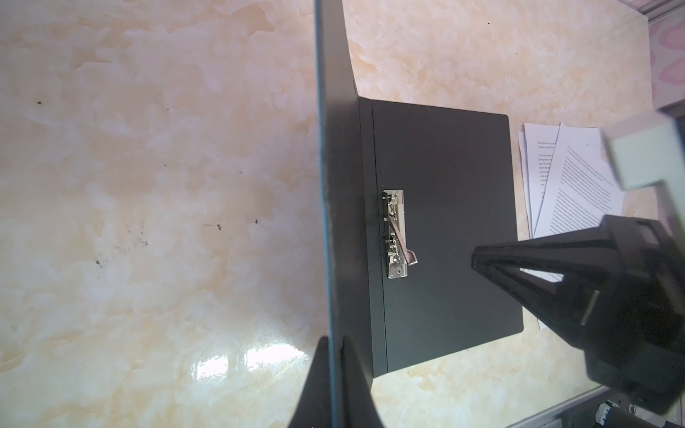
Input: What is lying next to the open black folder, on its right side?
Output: Printed sheets of paper
Input: How far into the scene is the glossy desk located at (237, 363), counting from the camera? Tell me briefly.
Output: 23.1cm or so.
Input: Roughly how far is the glossy desk located at (237, 363) from the spot at (260, 348) in the actual scene? Answer in a sentence.
Output: It's about 2.4cm.
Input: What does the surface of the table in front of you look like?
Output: It is glossy cream and beige with a marble-like pattern.
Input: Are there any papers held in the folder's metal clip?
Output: No, the metal clip isn't holding any papers.
